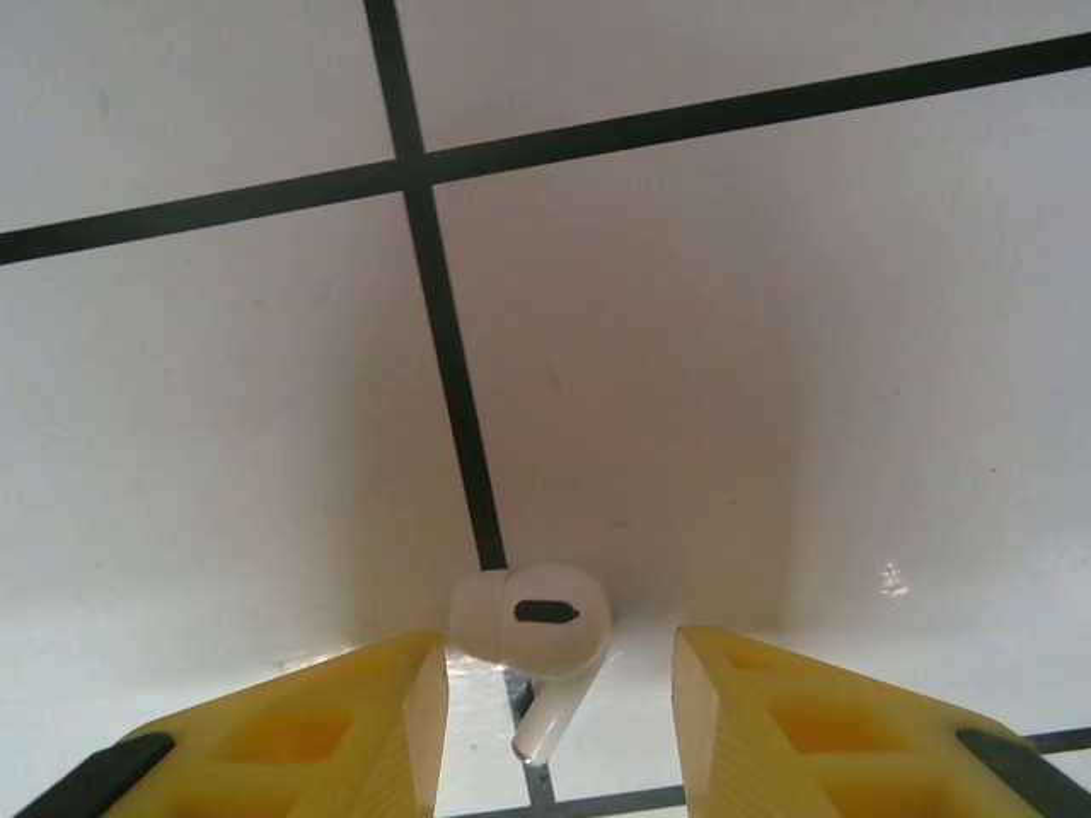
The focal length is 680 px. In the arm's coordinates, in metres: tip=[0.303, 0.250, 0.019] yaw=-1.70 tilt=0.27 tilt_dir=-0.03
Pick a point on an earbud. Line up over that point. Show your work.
Earbud: pixel (536, 621)
Going straight down, the gripper lands at: (559, 664)
Error right in the image ≈ -0.004 m
Error up in the image ≈ 0.006 m
Image right, in the arm's axes = (cos(yaw), sin(yaw)) = (cos(-1.70), sin(-1.70)) = (-0.129, -0.992)
Image up, in the arm's axes = (-sin(yaw), cos(yaw)) = (0.992, -0.129)
Move = error right × image right + error up × image up = -0.004 × (-0.129, -0.992) + 0.006 × (0.992, -0.129) = (0.006, 0.003) m
New position = tip + move = (0.303, 0.250) + (0.006, 0.003) = (0.309, 0.253) m
Length of the move = √(0.006² + 0.003²) = 0.007 m
Lined up already (within 0.02 m)? 0.007 < 0.02, so yes
